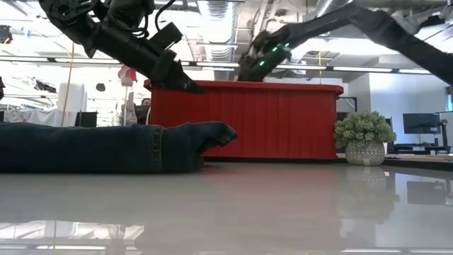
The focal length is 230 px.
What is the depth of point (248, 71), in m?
0.686
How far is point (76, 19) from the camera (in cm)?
38.5
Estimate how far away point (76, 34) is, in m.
0.399
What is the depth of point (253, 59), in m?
0.762
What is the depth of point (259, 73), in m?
0.745
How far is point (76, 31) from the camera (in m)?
0.392
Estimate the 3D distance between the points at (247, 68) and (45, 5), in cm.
47.5
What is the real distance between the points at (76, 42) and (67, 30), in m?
0.042
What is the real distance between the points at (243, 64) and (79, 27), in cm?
42.9
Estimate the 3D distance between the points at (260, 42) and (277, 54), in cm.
8.8
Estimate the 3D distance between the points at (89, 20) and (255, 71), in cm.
47.9
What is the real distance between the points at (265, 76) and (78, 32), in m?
0.523
